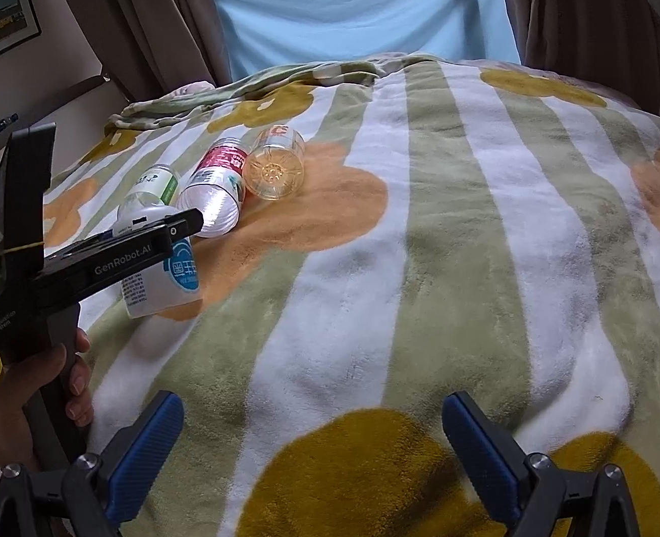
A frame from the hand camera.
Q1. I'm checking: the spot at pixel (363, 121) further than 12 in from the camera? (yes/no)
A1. Yes.

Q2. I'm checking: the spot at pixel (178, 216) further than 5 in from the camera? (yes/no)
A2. Yes.

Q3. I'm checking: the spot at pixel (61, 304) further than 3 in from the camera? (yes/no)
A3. Yes.

